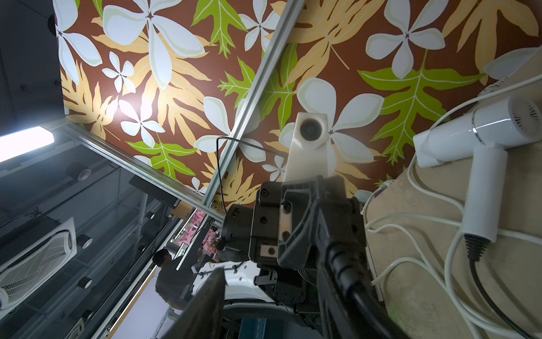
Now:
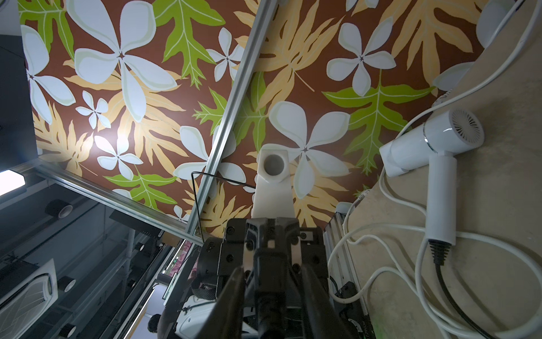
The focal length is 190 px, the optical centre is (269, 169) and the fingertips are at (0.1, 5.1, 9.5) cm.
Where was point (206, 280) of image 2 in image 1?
[230, 245]
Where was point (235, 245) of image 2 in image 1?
[269, 208]
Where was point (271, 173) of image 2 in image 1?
[308, 138]
